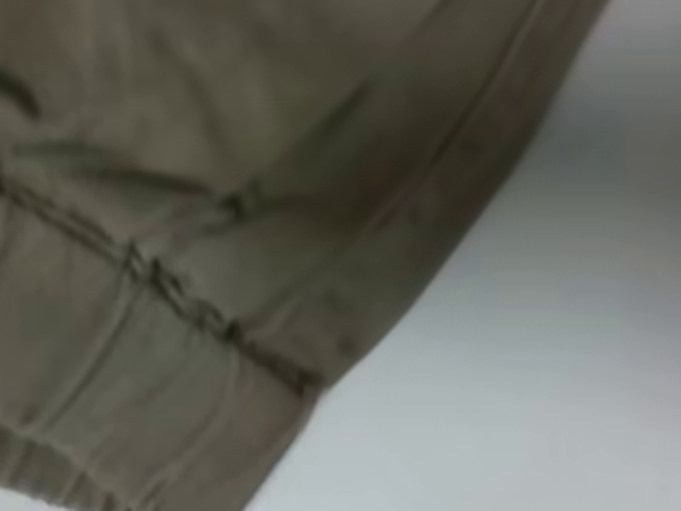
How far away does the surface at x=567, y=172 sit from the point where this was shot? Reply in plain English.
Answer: In camera coordinates, the surface at x=567, y=172 has a depth of 24.4 centimeters.
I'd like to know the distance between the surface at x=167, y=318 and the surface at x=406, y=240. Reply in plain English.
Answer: A straight line from the surface at x=167, y=318 to the surface at x=406, y=240 would be 4.8 centimeters long.
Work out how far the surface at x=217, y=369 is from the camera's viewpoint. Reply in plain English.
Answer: From the viewpoint of this photo, the surface at x=217, y=369 is 23.1 centimeters away.
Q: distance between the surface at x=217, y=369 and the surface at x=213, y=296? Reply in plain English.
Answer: Between the surface at x=217, y=369 and the surface at x=213, y=296, the distance is 1.4 centimeters.
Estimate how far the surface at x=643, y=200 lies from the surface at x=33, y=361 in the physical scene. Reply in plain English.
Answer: The segment joining the surface at x=33, y=361 and the surface at x=643, y=200 has a length of 12.1 centimeters.
